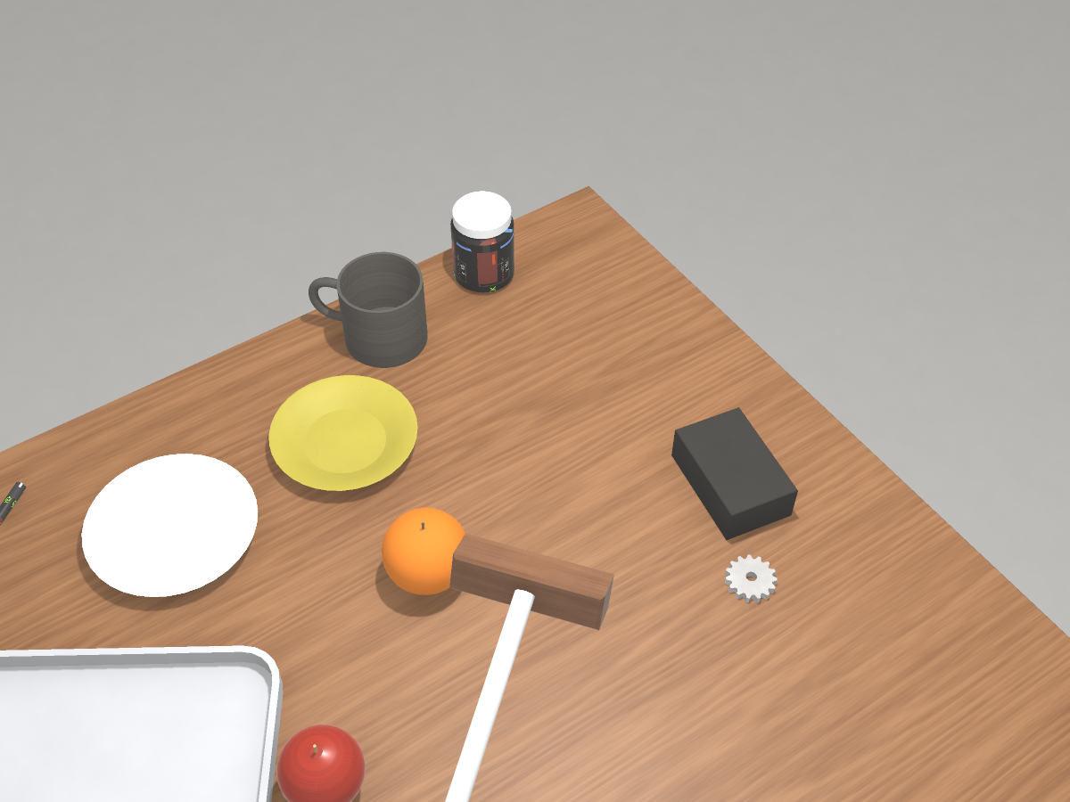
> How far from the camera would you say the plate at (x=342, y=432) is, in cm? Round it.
128
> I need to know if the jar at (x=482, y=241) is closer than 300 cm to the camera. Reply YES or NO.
YES.
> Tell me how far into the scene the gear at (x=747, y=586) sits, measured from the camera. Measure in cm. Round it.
116
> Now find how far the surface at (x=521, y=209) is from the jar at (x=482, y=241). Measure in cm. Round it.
157
